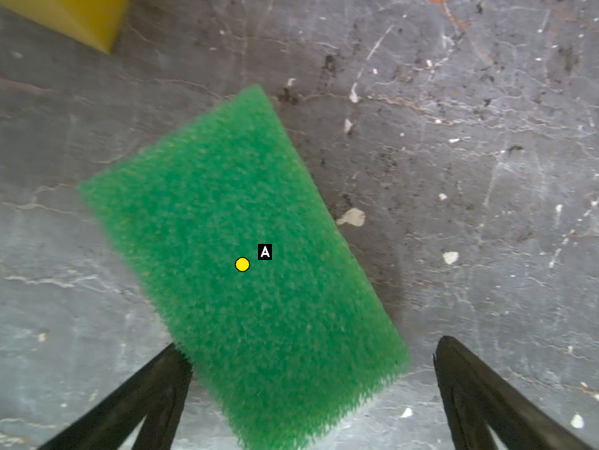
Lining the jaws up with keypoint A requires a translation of 0.025 m to the left and 0.032 m up.
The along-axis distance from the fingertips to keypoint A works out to 0.012 m.
